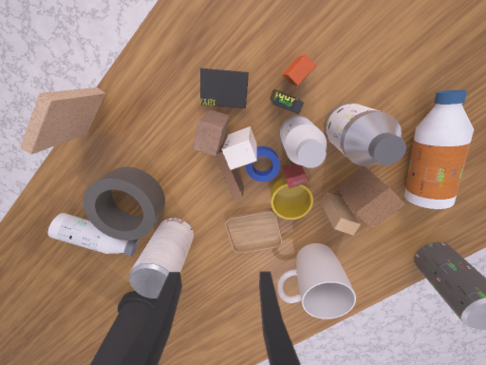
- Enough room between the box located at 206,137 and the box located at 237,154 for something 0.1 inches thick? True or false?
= True.
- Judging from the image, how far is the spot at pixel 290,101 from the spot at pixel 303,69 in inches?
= 1.4
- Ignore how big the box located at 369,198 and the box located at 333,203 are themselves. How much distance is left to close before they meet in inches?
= 0.2
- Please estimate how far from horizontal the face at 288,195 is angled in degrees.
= 0
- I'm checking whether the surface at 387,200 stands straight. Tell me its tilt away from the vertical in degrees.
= 90
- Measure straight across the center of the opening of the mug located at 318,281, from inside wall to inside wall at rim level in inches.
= 3.0
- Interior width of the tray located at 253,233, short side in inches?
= 2.9
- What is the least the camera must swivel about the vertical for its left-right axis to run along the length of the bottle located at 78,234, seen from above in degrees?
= 19
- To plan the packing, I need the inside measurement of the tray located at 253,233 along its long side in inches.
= 3.5
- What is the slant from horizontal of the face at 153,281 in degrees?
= 0
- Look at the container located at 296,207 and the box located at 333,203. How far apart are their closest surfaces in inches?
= 0.8
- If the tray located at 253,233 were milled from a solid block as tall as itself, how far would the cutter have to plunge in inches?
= 0.4
